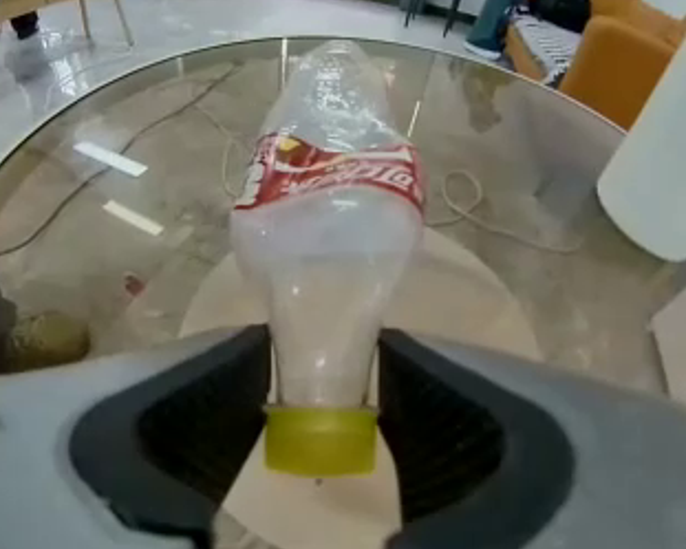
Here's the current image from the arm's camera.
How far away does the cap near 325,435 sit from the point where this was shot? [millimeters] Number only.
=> 112
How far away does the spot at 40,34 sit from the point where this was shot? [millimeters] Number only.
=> 1307
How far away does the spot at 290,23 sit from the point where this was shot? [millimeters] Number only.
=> 1853
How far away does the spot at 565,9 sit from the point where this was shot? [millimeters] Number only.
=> 1175
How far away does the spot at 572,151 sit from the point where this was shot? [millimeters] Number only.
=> 358
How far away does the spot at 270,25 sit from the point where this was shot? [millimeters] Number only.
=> 1797
